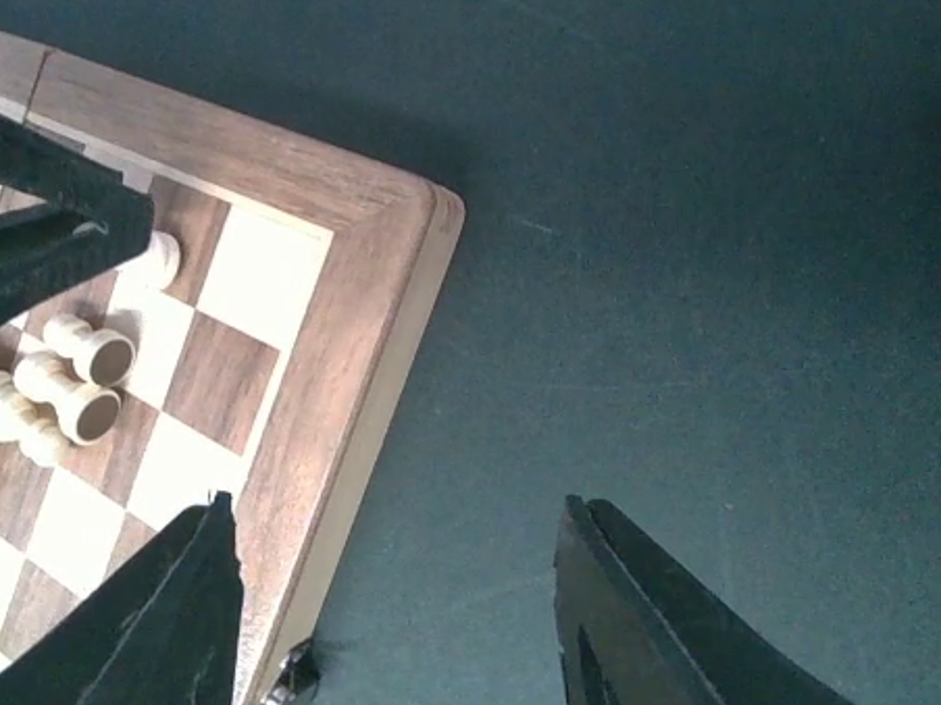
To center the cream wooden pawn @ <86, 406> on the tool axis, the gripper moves 83 millimeters to the left and 61 millimeters down.
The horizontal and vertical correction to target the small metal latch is 24 millimeters to the left and 126 millimeters down.
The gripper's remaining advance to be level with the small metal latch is 77 millimeters.
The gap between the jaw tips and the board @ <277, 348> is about 120 millimeters.
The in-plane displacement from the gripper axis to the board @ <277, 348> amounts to 29 millimeters to the left and 41 millimeters down.
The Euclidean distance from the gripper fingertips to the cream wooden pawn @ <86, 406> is 150 millimeters.
